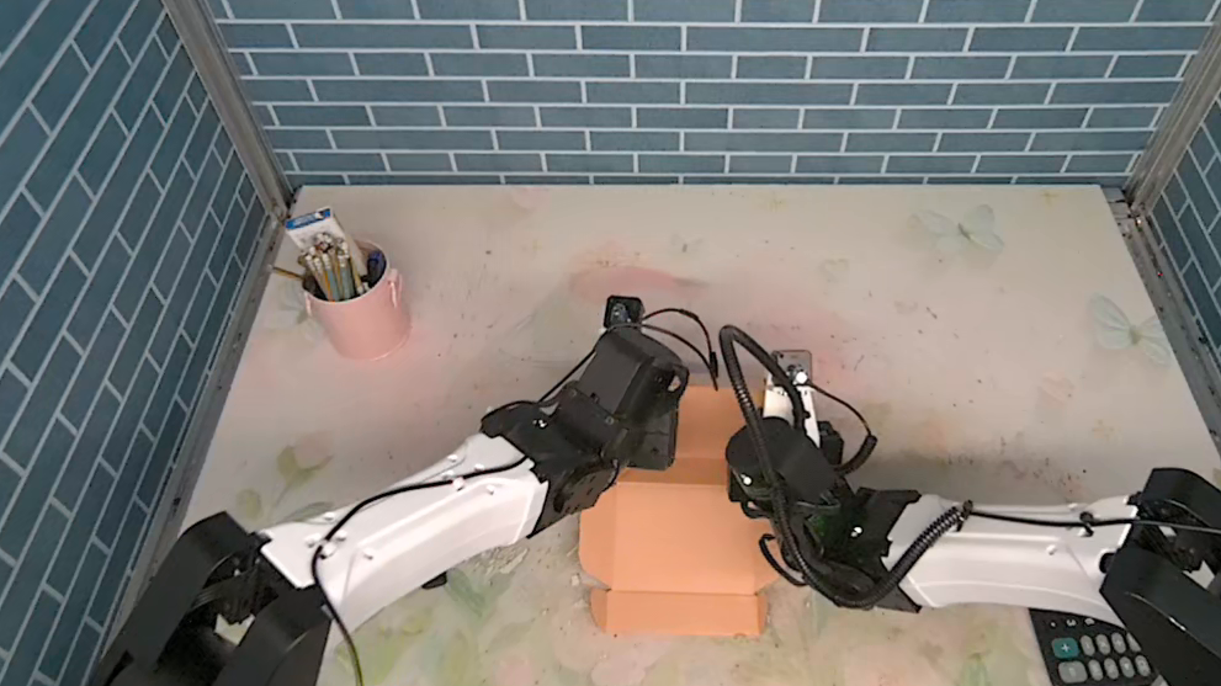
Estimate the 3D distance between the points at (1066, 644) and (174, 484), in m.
0.945
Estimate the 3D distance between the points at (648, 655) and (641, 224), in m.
0.564
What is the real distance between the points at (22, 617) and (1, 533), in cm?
8.5
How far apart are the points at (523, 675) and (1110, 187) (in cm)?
99.2
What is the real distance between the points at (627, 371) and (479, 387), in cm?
43.7
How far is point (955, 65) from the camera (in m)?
1.116
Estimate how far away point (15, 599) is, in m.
0.770
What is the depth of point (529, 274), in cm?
115.2
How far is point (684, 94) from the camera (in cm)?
114.6
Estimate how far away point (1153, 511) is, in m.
0.517
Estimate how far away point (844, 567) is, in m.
0.664
